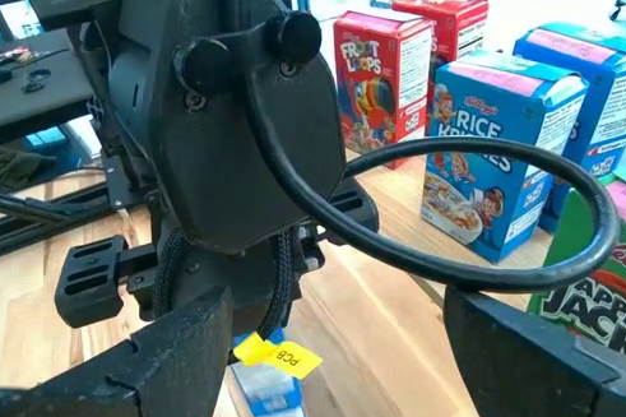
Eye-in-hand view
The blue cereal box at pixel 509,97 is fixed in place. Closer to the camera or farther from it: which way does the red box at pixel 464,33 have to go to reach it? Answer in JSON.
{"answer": "closer"}
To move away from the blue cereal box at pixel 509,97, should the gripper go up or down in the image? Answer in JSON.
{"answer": "down"}
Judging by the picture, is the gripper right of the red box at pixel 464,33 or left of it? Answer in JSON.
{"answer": "left"}
